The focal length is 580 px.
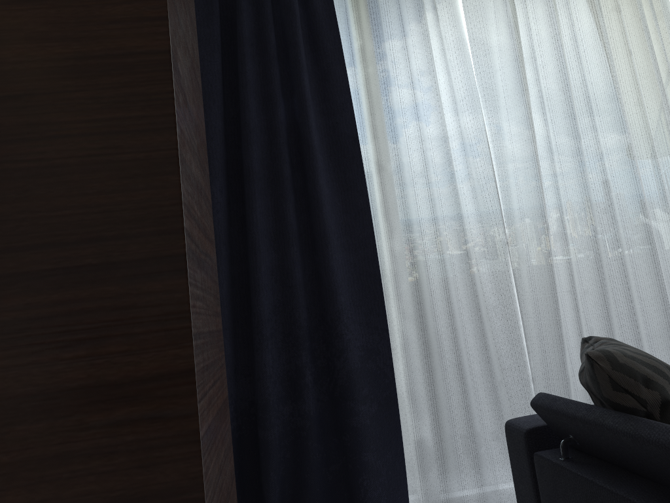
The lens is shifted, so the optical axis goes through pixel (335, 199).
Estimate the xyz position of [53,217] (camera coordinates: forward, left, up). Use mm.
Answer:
(722, 351, -22)

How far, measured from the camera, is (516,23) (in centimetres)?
274

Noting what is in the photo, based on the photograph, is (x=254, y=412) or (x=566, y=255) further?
(x=566, y=255)

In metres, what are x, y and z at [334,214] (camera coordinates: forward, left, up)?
(2.44, 0.00, -0.06)

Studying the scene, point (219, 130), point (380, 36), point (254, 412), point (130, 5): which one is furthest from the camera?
point (380, 36)

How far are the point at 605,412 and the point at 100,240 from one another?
1.25m

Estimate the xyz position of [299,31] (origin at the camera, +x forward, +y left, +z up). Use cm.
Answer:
(256, 15, 75)

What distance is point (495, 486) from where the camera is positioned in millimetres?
2365

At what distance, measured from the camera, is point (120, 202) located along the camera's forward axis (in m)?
0.73

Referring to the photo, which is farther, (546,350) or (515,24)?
(515,24)

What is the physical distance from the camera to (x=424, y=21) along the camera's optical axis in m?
2.69

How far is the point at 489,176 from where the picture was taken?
2.61m

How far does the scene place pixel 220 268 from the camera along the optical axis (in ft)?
7.50

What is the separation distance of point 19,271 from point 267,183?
174cm

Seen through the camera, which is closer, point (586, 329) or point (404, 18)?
point (586, 329)

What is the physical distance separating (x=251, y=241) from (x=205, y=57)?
2.68 feet

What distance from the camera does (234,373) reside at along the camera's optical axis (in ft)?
7.46

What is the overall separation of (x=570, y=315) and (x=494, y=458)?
692mm

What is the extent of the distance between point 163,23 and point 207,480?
0.59 m

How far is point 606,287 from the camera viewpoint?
2537mm

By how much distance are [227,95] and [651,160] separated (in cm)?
199

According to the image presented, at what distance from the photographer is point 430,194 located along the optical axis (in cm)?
255

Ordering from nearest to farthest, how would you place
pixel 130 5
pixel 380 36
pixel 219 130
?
pixel 130 5 → pixel 219 130 → pixel 380 36
